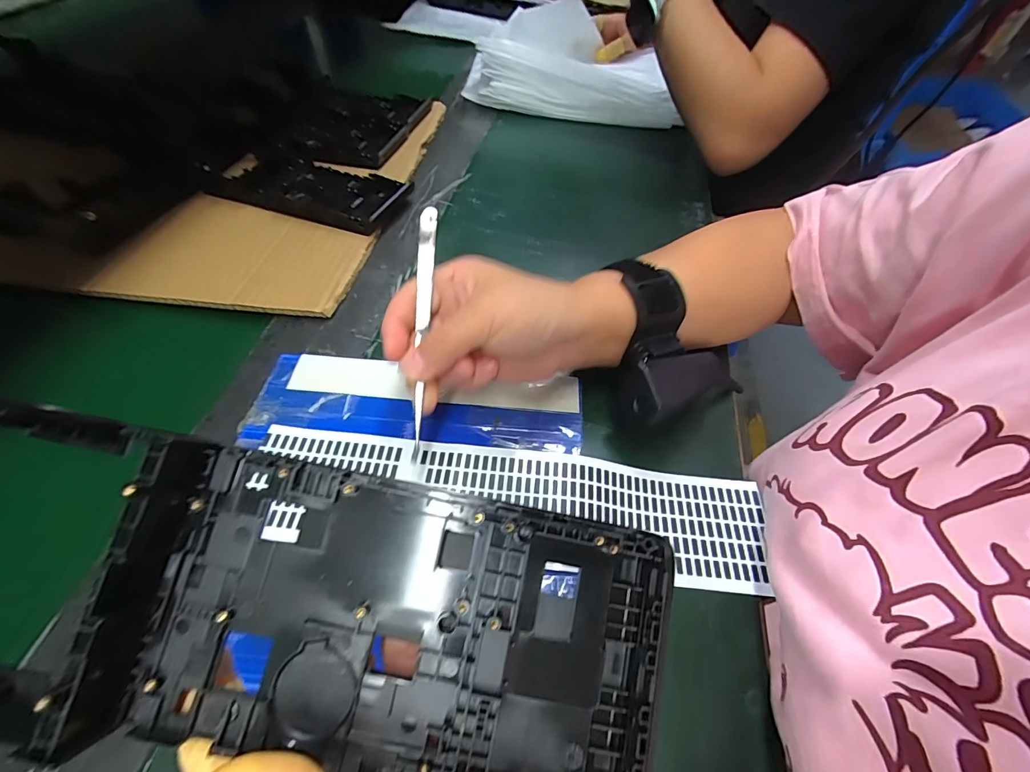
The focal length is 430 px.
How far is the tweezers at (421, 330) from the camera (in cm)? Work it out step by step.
Edge pixels: (429, 206), (413, 459)
Physical span across the line of sight ≈ 13.9 cm
Apparent span = √((429 - 413)² + (459 - 206)²) = 254 px
Distance = focal length × physical span / apparent span = 430 × 13.9 / 254 = 23.5 cm
